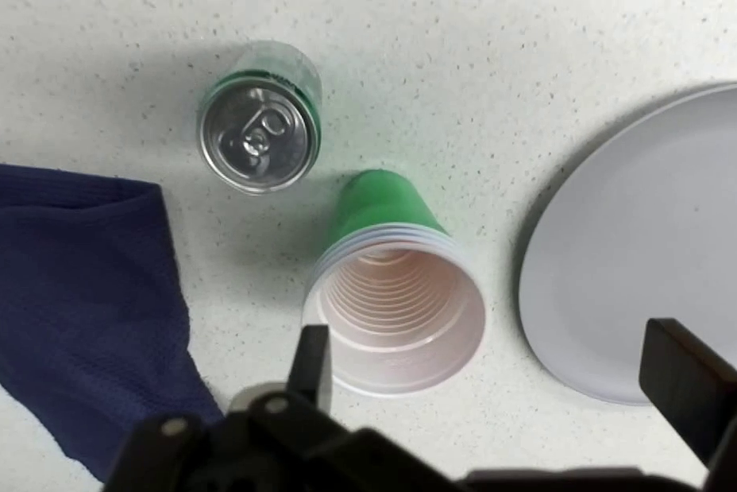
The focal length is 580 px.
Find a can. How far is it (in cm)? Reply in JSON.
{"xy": [257, 108], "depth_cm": 25.8}
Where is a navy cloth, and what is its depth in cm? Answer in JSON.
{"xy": [39, 247], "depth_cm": 37.8}
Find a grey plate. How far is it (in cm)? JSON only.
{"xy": [709, 225], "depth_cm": 41.0}
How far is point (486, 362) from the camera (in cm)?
46.8
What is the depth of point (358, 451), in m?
0.094
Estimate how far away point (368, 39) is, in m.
0.337
